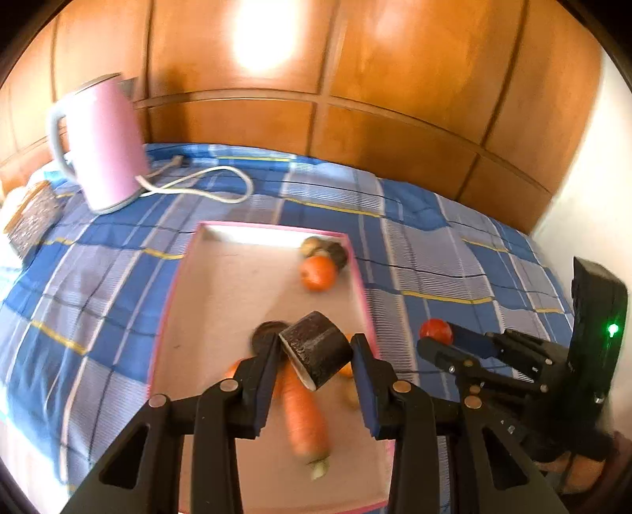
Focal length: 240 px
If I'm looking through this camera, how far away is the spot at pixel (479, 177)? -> approximately 46.6cm
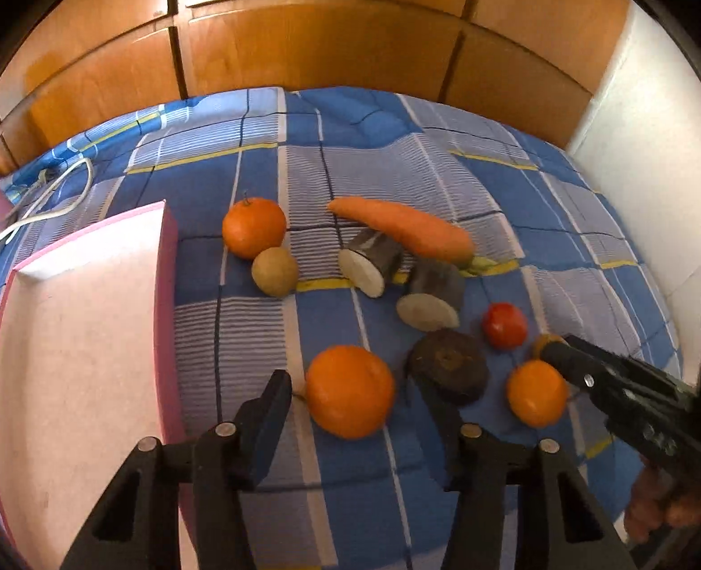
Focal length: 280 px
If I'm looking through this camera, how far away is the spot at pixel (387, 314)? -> approximately 15.5cm
